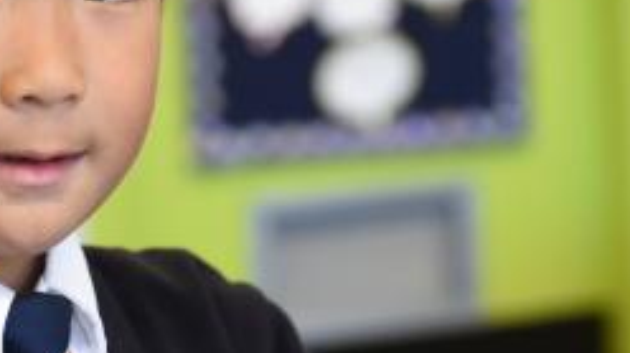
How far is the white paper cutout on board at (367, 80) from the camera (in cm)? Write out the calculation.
Edges: (312, 79), (422, 79)
Real size ≈ 19.5 cm
Size in the image = 422 - 312 = 110 px
Focal length ≈ 2060 px
Depth = focal length · real size / size in the image = 2060 · 19.5 / 110 = 365.2 cm
